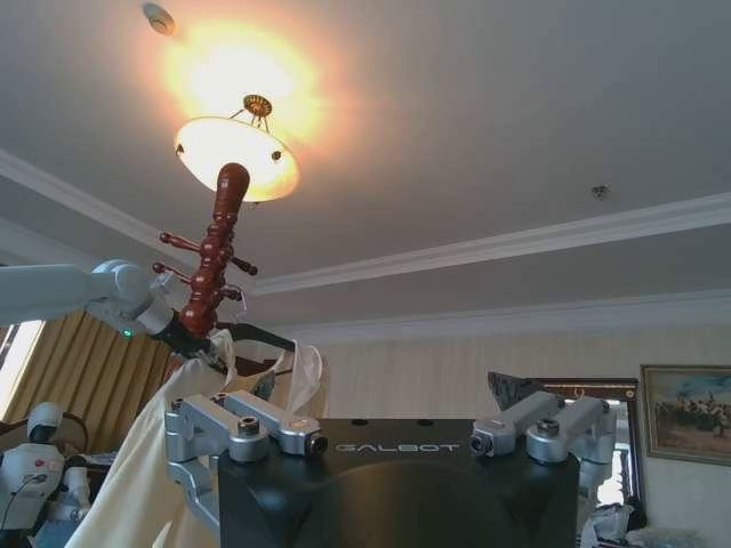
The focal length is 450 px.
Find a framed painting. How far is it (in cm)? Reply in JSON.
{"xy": [687, 396], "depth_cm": 291.8}
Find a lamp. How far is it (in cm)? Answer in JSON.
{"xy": [209, 143], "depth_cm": 191.2}
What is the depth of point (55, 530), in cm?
230.7
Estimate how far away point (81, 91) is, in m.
2.322
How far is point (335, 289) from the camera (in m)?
4.065
